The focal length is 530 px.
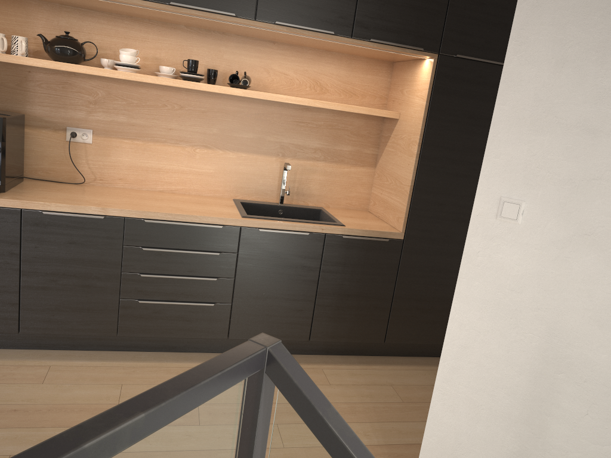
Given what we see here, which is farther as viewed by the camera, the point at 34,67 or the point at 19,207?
the point at 34,67

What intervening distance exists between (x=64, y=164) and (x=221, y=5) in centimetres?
140

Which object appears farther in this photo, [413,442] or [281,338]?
[281,338]

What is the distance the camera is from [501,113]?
1745 millimetres

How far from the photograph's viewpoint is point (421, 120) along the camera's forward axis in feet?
10.1

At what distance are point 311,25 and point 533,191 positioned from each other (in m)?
1.59

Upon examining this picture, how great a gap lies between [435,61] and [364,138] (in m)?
0.79

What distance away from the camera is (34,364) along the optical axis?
9.15ft

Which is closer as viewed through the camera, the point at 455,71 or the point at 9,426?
the point at 9,426

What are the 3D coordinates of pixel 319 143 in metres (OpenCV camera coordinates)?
(0.09, -0.58, 3.56)

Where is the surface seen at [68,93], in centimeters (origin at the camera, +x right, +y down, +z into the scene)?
(-141, -80, 314)

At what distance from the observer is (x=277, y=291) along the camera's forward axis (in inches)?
123

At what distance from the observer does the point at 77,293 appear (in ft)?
9.38

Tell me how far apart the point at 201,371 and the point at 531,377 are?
1277 mm

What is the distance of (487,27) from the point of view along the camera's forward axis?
3.01 metres

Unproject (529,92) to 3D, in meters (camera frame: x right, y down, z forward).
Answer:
(0.72, -0.44, 1.69)

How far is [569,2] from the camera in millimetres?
1606

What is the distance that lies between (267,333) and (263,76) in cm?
161

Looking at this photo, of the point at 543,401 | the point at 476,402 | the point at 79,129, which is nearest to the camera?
the point at 543,401

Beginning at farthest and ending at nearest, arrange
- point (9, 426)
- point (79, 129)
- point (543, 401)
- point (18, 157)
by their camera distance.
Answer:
1. point (79, 129)
2. point (18, 157)
3. point (9, 426)
4. point (543, 401)

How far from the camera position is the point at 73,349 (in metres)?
2.98

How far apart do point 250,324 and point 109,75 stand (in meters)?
1.62

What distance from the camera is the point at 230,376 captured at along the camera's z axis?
1.04m
